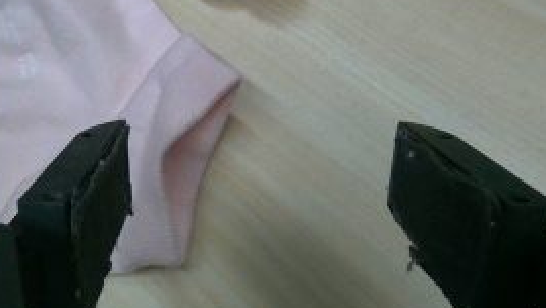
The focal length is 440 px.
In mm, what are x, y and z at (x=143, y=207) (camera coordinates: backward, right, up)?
(-137, -41, -17)

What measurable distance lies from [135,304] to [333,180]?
72 millimetres

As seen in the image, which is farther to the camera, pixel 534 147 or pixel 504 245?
pixel 534 147

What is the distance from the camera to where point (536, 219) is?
0.069 metres

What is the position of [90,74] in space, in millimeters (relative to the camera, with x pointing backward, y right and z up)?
(-153, -66, 29)

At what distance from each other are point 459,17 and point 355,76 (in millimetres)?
42

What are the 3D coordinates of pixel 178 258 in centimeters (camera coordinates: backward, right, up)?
(-13.6, -2.9, -3.2)

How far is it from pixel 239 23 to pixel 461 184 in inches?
4.24

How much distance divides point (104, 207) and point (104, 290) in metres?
0.073

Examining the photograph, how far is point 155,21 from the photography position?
159mm

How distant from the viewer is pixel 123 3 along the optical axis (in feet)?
0.536

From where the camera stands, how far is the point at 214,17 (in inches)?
6.39

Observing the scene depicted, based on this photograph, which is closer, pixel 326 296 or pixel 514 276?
pixel 514 276

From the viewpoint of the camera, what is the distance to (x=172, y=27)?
15.8 centimetres

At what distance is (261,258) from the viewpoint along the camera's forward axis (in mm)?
136

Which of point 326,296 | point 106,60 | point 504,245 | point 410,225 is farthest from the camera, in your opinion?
point 106,60

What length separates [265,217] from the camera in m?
0.140

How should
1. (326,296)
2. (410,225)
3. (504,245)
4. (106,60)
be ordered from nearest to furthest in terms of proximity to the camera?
(504,245) → (410,225) → (326,296) → (106,60)

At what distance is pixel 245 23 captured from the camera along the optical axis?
0.161 meters

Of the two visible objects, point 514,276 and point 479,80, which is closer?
point 514,276

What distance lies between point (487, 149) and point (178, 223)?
9.7 cm

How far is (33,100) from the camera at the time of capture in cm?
15.3

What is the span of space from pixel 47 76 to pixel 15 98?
0.015 m
